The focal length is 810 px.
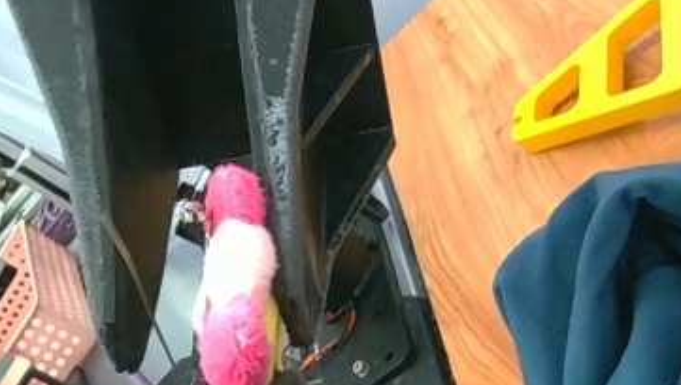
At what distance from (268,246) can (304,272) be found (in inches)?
0.53

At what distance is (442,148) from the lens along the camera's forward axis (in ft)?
1.97

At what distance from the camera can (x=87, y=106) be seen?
15.4 cm

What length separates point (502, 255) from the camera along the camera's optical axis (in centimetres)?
49.3

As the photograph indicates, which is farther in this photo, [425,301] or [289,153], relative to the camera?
[425,301]

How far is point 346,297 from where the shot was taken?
0.56 metres

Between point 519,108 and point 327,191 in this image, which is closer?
point 327,191

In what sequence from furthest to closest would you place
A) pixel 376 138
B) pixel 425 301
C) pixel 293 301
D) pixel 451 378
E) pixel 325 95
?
pixel 425 301 → pixel 451 378 → pixel 376 138 → pixel 325 95 → pixel 293 301

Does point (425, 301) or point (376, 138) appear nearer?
point (376, 138)

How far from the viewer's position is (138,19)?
18.6 centimetres

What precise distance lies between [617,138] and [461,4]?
257 millimetres

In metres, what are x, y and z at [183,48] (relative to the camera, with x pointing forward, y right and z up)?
(0.192, -0.037, 0.034)

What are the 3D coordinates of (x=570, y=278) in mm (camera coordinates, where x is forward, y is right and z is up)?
(330, 91, -35)

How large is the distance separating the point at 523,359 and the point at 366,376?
0.18m

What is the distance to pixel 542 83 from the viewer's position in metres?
0.53

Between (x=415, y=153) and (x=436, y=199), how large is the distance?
6.2 centimetres

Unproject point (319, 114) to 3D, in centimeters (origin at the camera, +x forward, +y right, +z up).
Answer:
(17.1, -0.5, 1.6)

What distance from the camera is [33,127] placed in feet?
1.57

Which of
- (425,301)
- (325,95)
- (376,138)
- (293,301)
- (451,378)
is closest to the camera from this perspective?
(293,301)

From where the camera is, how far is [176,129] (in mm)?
200

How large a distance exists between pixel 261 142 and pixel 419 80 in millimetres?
538

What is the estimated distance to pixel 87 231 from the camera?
0.15m

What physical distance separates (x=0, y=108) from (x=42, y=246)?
22.68 inches
